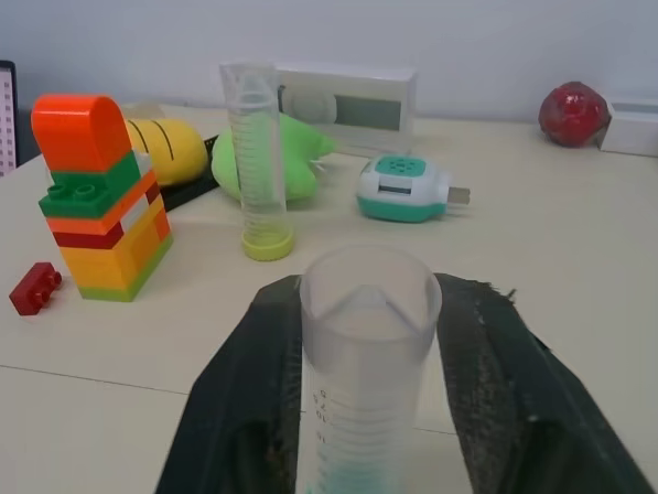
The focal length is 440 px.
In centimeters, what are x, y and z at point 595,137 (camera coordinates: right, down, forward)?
(29.4, -12.1, 47.4)

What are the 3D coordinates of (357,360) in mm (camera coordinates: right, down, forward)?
(6, 23, 89)

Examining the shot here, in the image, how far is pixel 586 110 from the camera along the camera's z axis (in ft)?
1.437

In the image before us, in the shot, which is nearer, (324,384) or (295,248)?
(324,384)

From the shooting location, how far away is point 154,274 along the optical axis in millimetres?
294

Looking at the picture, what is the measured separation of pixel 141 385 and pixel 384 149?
0.295 metres

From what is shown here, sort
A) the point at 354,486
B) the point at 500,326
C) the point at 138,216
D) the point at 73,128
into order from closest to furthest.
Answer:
the point at 500,326 → the point at 354,486 → the point at 73,128 → the point at 138,216

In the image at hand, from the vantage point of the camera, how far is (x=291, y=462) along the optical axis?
2.81 inches

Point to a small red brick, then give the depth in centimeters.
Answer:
(34, 288), 26.4 centimeters

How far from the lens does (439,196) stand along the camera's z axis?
32.0 cm

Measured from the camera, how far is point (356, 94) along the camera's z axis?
39.9cm

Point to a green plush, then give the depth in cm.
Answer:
(294, 162), 34.3 cm

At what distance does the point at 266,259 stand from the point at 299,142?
0.111 m

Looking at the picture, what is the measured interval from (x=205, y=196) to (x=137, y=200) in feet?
0.347

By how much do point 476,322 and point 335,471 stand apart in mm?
81

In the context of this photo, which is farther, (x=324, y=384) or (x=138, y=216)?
(x=138, y=216)

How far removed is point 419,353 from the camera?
0.304ft

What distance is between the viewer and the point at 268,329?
0.074 metres

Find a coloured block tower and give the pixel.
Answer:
[96,195]

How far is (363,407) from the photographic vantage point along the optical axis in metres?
0.101
